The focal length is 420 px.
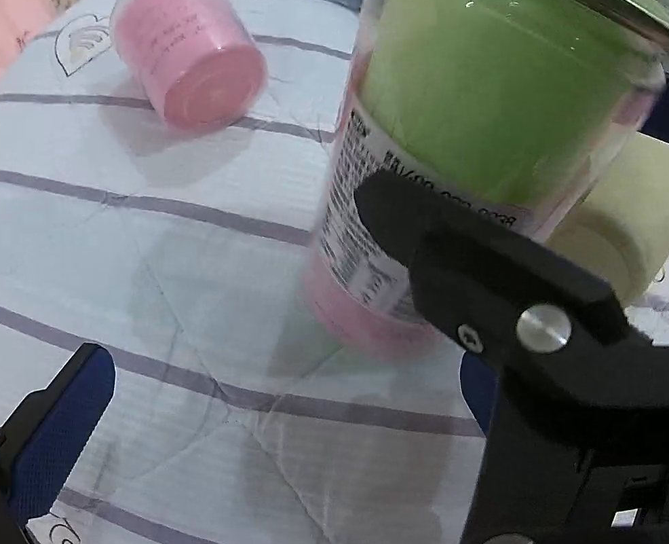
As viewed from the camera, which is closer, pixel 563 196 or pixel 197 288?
pixel 563 196

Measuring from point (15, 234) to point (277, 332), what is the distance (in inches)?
5.13

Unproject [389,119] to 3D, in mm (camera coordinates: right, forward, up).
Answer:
(11, 76, 29)

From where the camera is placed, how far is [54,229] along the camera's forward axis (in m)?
0.16

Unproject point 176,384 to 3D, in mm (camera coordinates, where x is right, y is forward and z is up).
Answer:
(-56, 139, -41)

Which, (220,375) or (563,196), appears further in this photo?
(220,375)

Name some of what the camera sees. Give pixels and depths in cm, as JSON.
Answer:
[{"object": "pink-lined cup", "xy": [189, 45], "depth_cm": 14.6}]

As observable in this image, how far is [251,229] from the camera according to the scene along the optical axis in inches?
6.64

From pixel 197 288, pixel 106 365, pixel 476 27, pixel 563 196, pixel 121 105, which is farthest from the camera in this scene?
pixel 121 105

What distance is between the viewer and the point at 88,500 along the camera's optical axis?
115 millimetres

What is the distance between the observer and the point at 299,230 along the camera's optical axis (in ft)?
0.56

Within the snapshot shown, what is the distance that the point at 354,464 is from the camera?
13.5cm

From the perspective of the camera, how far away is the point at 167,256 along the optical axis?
6.26 inches

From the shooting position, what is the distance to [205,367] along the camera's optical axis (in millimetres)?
144

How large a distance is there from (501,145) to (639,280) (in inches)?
4.66

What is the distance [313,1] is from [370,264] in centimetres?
23.3

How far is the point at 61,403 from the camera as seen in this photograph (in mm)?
74

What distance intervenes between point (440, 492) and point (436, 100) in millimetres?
129
